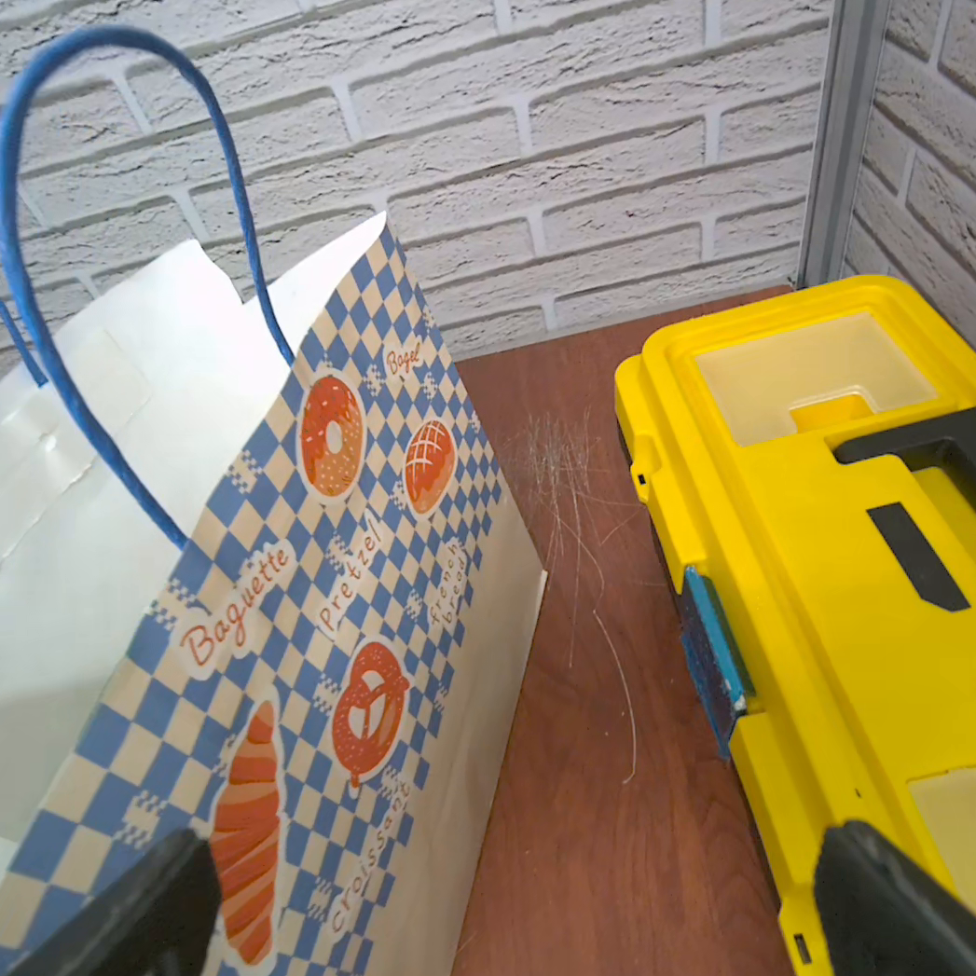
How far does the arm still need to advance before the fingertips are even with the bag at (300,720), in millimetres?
114 millimetres
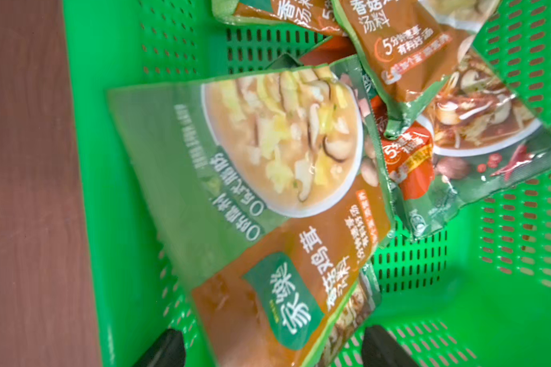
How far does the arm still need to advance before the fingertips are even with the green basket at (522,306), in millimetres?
63 millimetres
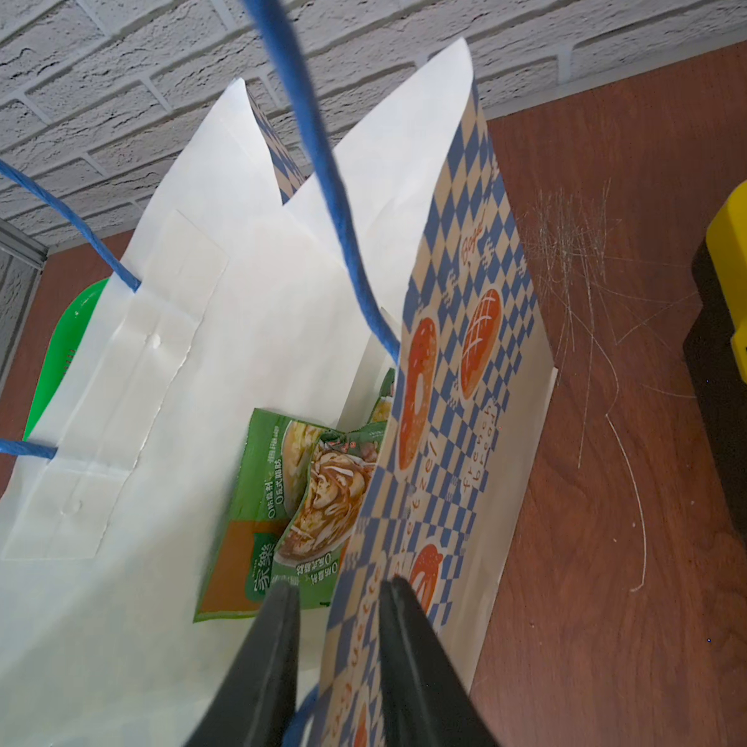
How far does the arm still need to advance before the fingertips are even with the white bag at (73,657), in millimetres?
62 millimetres
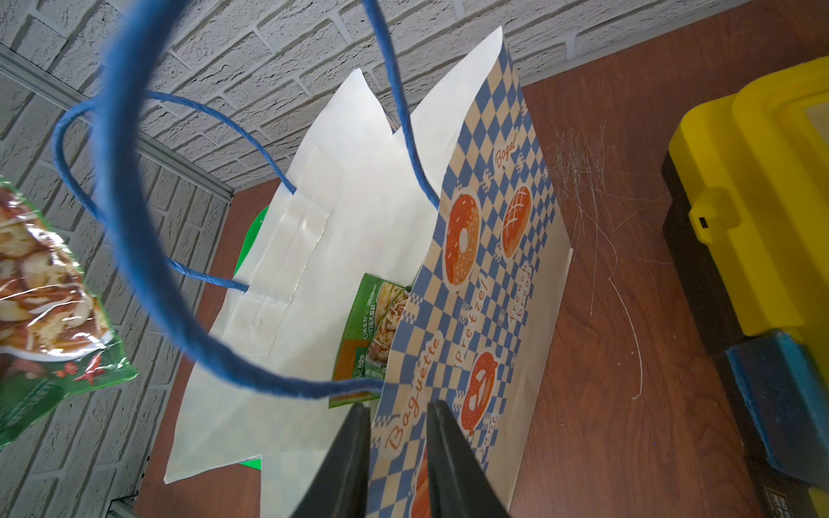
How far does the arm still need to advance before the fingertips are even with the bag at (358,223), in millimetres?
185 millimetres
